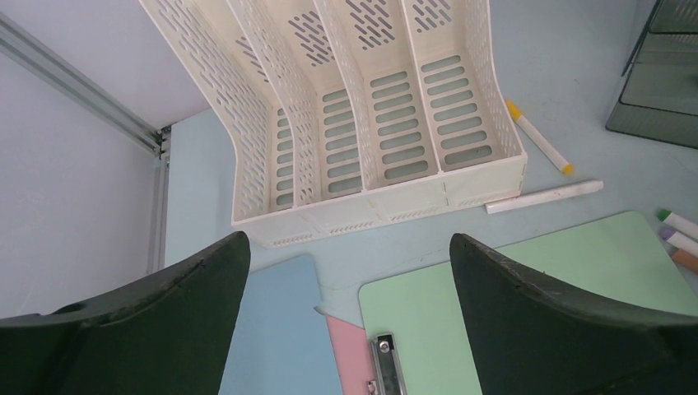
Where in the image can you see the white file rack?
(370, 107)

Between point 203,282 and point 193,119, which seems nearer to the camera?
point 203,282

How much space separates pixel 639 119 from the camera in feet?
1.214

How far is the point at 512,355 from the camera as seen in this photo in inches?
3.63

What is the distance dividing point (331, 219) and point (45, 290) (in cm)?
36.5

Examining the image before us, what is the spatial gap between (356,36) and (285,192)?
9.45 inches

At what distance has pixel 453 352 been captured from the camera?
36.0 centimetres

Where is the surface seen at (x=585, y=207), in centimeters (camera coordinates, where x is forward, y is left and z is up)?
(38.0, -25.5, -1.0)

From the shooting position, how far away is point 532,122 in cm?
44.3

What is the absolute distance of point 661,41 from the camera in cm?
38.4

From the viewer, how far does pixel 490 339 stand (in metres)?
0.107

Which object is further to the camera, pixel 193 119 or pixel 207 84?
pixel 193 119

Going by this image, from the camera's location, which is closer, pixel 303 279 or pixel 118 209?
pixel 303 279

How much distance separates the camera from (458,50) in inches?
20.11

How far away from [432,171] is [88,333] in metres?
0.422

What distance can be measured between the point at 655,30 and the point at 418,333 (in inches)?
16.24

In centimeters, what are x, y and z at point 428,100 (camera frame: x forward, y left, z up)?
(49.9, -11.0, 13.8)

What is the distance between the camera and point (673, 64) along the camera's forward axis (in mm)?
415
